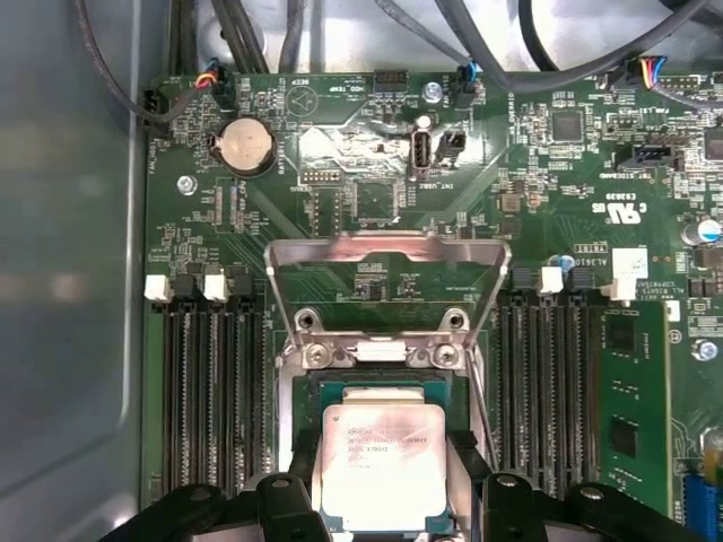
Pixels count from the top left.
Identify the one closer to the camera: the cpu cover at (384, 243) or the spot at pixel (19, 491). The spot at pixel (19, 491).
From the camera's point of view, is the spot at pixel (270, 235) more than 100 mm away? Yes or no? Yes.
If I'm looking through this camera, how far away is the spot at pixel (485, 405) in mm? Approx. 164 mm.
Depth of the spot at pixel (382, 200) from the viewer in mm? Approx. 170 mm.
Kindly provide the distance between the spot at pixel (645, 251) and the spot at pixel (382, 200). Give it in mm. Approx. 101 mm.
